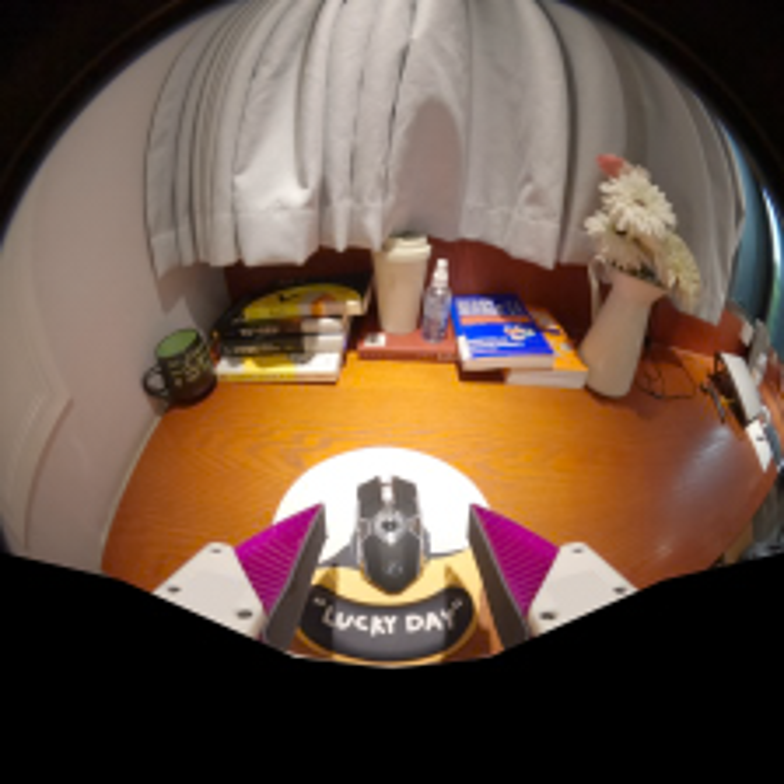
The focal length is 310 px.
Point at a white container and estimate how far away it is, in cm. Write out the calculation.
Location: (404, 281)
Edges: (376, 285), (421, 285)
Span in pixels = 421 - 376 = 45 px
True span: about 7.1 cm
Distance from the camera = focal length * true span / span in pixels = 310 * 7.1 / 45 = 48.9 cm
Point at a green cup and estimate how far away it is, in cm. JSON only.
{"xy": [180, 362], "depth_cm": 36.8}
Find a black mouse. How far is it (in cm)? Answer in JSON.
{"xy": [390, 533], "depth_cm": 24.8}
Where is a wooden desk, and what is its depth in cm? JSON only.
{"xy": [211, 456], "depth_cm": 35.1}
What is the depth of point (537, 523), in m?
0.290
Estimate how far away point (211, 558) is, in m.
0.086
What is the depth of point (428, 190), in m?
0.384
